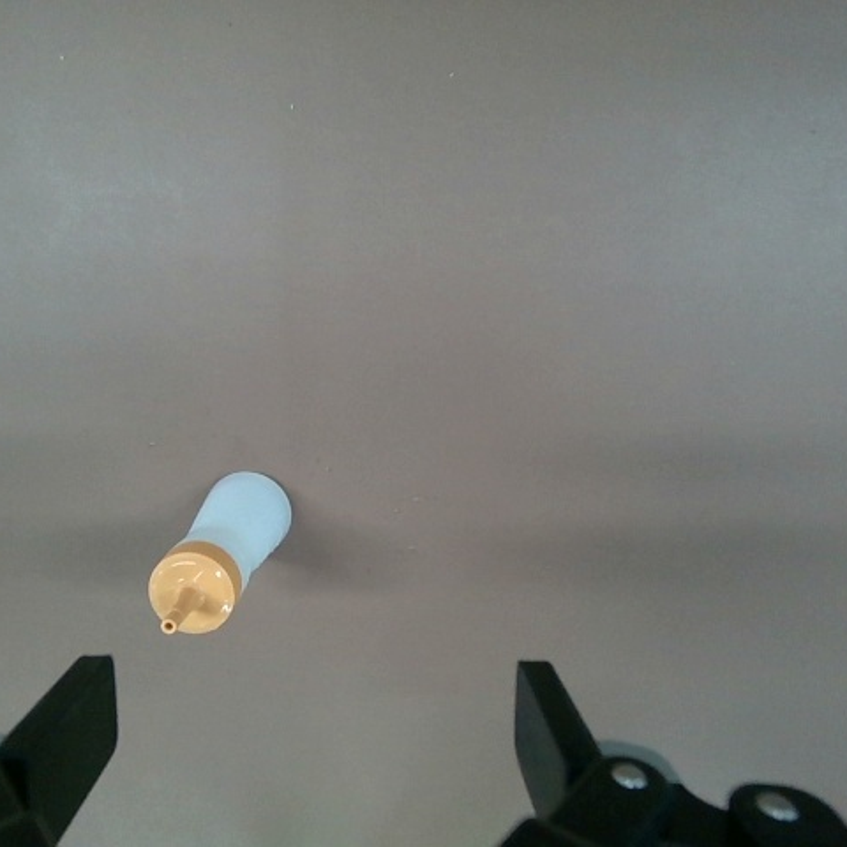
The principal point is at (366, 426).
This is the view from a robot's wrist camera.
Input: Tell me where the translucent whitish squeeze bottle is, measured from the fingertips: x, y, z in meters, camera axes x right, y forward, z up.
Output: (-0.073, 0.303, -0.008)
